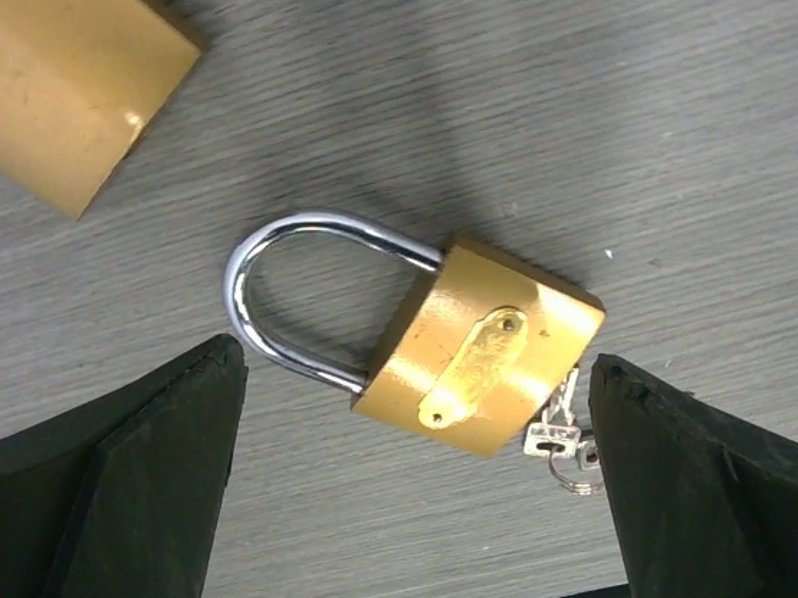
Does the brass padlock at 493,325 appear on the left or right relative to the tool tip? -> right
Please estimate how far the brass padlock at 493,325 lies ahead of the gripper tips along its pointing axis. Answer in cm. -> 1.9 cm
